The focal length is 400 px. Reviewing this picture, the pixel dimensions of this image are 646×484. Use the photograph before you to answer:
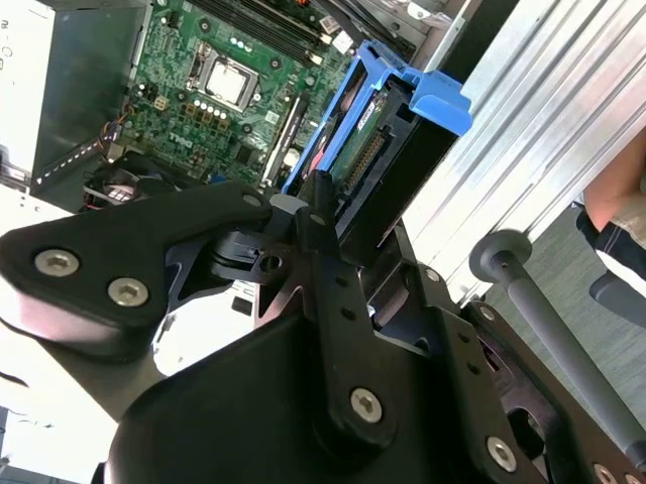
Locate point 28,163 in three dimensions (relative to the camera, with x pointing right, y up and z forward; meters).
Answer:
(-0.232, 0.060, 0.313)

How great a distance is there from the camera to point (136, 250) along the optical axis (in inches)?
3.03

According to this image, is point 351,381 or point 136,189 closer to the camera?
point 351,381

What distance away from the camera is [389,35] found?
335 millimetres

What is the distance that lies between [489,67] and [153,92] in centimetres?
35.3

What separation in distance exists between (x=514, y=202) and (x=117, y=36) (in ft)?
1.534

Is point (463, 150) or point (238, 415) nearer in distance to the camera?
point (238, 415)

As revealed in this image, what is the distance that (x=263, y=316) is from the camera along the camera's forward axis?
0.108 meters

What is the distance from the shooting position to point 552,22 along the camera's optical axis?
394mm

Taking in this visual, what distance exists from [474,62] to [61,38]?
0.283 metres

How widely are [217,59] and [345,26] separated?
0.469 ft

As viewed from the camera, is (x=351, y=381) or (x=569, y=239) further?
(x=569, y=239)

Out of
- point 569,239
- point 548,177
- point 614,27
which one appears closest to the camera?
point 614,27

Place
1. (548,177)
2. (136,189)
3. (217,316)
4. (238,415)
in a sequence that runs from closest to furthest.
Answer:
(238,415) < (136,189) < (548,177) < (217,316)

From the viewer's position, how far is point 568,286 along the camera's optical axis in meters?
1.619

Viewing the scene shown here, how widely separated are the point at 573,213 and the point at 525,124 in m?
1.198

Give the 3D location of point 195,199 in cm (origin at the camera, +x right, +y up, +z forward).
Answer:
(-3.2, 1.0, 10.1)

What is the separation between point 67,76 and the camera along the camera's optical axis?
0.997 feet

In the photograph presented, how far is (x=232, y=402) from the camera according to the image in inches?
2.47

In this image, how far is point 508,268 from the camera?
0.496 metres

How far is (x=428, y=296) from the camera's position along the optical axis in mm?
113

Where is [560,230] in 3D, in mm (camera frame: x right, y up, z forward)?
(894, 36, 1485)

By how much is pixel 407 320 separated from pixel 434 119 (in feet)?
0.200
